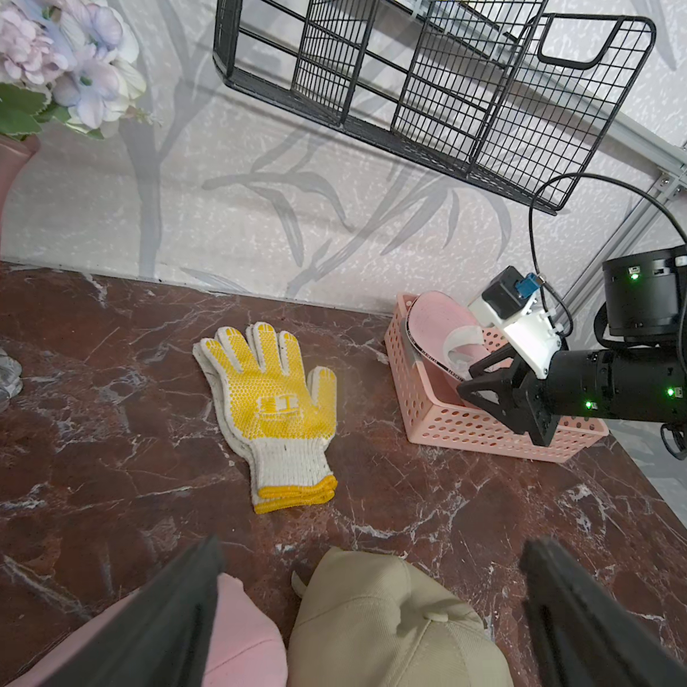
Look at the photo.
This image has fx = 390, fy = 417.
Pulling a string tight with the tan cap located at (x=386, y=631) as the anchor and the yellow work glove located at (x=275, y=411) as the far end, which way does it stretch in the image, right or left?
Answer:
left
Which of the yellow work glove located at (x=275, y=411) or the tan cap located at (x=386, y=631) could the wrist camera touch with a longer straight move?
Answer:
the yellow work glove
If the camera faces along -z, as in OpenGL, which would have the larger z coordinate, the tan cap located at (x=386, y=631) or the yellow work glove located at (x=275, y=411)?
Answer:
the tan cap
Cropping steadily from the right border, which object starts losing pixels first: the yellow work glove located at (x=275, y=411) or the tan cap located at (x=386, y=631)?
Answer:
the tan cap
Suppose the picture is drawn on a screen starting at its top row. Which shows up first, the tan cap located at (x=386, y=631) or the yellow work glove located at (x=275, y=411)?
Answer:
the yellow work glove
